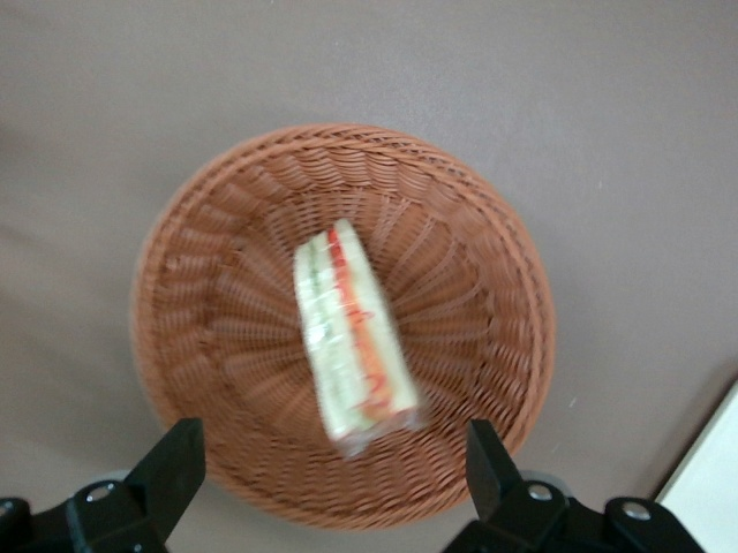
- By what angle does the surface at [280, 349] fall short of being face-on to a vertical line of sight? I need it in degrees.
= 7
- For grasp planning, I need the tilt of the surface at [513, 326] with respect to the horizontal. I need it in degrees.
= 59
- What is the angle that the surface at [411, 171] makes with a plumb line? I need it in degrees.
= 27
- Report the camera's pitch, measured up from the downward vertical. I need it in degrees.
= 13
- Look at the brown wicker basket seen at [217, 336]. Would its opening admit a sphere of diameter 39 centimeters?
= no
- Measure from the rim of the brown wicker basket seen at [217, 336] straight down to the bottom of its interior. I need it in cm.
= 5
